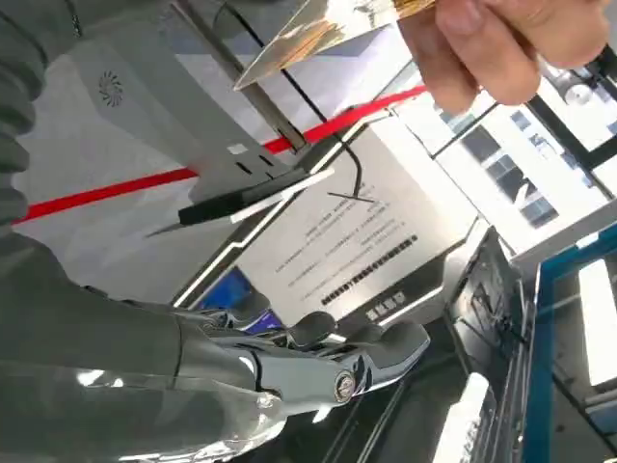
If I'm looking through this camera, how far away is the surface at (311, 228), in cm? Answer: 558.3 cm
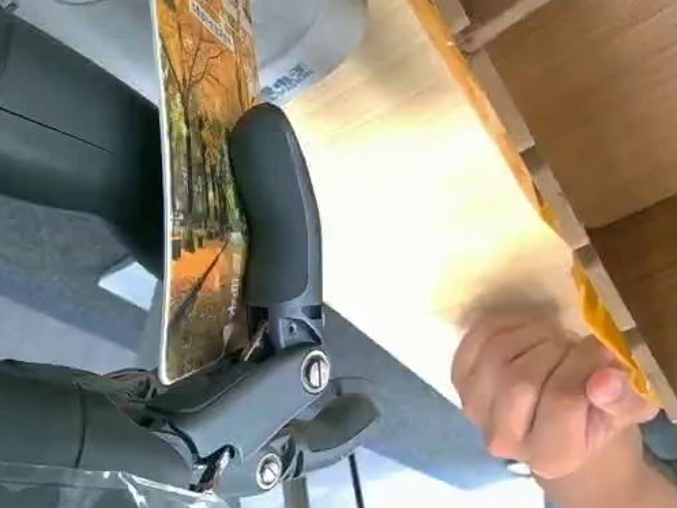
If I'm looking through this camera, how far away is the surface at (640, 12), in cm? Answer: 14.5 cm
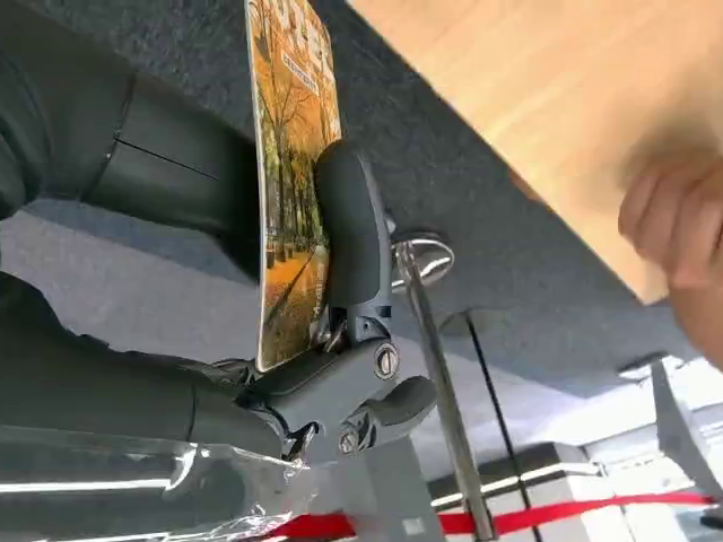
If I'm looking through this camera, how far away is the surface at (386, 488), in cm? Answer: 101.5 cm
